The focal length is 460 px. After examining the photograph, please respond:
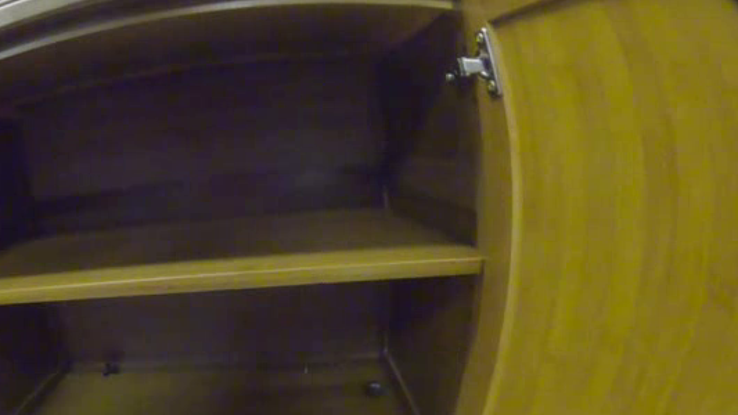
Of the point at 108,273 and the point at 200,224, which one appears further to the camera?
the point at 200,224

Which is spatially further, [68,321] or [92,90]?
[68,321]

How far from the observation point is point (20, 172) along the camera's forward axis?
1.527 feet

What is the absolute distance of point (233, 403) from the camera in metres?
0.514

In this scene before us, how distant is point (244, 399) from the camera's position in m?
0.529

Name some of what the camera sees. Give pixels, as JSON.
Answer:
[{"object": "wooden shoe cabinet", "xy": [204, 255]}]

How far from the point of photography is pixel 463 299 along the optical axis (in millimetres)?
373

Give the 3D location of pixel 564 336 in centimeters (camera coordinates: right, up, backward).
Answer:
(11.9, -7.1, -23.1)

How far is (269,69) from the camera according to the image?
51.9 centimetres

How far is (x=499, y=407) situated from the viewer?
0.955ft

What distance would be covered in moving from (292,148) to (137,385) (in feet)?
1.449

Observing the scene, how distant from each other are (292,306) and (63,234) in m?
0.343

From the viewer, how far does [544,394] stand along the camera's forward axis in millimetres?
240

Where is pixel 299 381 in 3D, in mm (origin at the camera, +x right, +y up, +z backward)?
(-89, -280, -588)

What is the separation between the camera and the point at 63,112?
0.469m

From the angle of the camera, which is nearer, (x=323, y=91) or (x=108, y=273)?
(x=108, y=273)

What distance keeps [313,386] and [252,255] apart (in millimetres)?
347

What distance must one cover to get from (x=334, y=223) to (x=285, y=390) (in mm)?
295
